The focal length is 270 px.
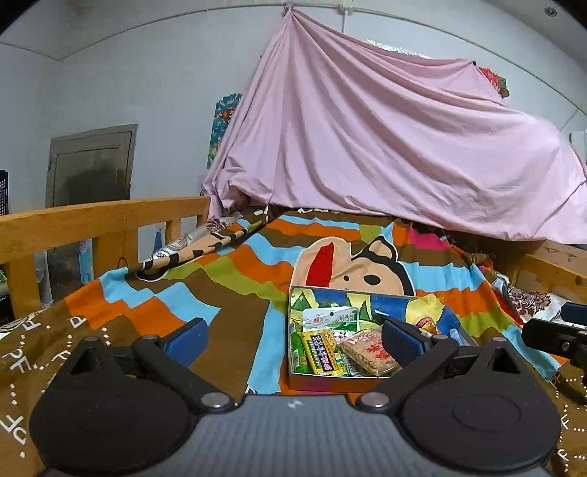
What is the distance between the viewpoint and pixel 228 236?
64.7 cm

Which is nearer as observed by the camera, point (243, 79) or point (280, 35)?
point (280, 35)

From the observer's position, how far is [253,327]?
382 mm

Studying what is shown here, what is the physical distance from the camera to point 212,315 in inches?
14.20

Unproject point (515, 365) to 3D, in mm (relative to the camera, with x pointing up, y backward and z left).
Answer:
(-37, -64, -74)

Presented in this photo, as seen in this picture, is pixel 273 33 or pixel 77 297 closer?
pixel 77 297

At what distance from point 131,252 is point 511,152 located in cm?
110.4

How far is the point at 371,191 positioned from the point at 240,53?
935mm

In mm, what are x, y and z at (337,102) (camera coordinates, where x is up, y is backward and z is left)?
(564, -884, -155)

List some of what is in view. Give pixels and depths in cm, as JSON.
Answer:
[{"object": "open metal tin", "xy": [316, 382], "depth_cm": 32.7}, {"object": "wooden rail", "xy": [92, 220], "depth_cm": 34.2}, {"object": "colourful cartoon bedspread", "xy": [228, 279], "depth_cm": 47.5}, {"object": "pink sheet", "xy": [385, 147], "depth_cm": 83.2}]

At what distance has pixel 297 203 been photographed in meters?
0.89

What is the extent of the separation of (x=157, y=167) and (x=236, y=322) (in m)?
1.14

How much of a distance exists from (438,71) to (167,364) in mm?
1403

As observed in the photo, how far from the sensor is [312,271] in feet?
2.00

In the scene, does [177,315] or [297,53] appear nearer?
[177,315]

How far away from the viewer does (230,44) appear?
101.5cm

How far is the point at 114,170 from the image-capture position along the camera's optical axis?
3.964 ft

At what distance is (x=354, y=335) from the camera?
16.56 inches
